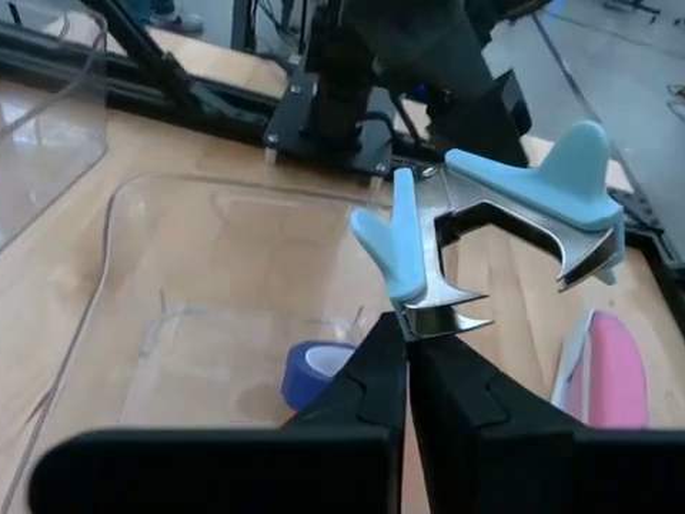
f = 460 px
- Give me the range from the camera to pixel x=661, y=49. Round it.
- ~442 centimetres
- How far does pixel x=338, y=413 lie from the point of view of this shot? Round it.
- ~6 centimetres
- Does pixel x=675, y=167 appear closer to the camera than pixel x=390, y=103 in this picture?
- no
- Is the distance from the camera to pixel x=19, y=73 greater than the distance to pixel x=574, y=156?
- yes
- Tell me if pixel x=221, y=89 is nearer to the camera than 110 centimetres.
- yes
